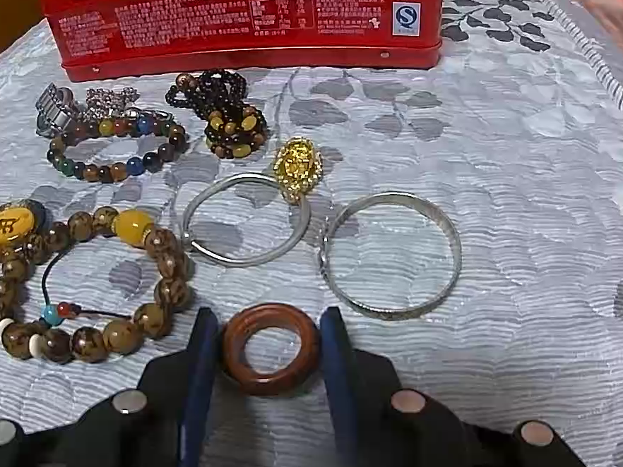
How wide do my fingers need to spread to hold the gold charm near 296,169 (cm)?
Looks like 2.2 cm.
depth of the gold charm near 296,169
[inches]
About 6.8 in from the camera.
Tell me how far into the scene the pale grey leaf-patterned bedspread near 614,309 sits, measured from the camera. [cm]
I'd estimate 11.2 cm.
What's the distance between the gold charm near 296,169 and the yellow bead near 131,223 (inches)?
That's roughly 2.6 in.
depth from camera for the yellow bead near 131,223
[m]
Roughly 0.156 m from the viewpoint.
